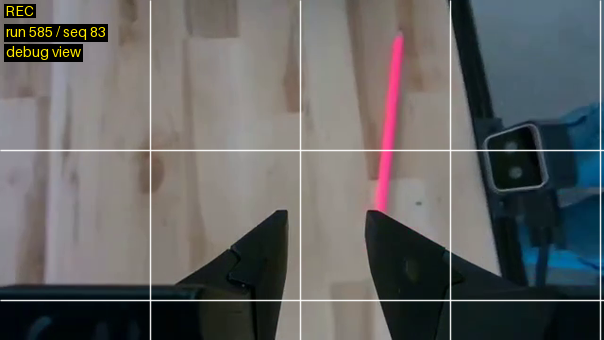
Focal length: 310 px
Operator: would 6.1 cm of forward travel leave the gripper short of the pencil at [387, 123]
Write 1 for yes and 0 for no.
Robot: 1
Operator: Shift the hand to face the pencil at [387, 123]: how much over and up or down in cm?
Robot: right: 5.4 cm, up: 1.0 cm
